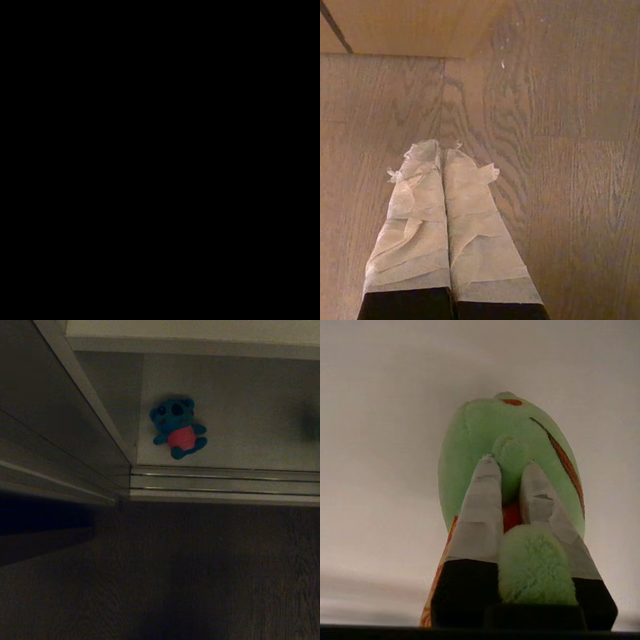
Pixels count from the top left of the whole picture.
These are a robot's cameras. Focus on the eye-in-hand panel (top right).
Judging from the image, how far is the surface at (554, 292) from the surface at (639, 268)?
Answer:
about 131 mm
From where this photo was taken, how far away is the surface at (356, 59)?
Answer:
about 550 mm
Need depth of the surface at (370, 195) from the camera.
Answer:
about 564 mm
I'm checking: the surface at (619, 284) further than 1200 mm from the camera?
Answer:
no
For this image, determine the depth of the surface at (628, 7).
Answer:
about 622 mm
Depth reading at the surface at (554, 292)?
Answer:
about 624 mm
